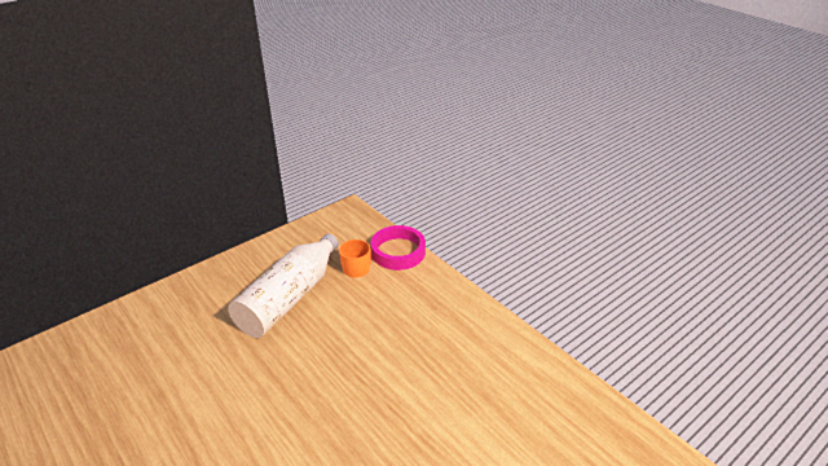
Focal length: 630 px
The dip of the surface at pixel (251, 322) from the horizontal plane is 90 degrees.
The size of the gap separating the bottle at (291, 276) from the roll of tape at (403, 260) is 6 centimeters.
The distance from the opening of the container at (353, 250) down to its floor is 4 centimeters.
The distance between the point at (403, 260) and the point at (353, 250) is 9 centimeters.
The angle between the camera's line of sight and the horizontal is 38 degrees.
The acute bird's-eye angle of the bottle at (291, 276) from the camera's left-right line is 60 degrees.
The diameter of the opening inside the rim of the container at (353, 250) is 5 centimeters.
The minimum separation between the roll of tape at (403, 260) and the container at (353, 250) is 1 centimeter.
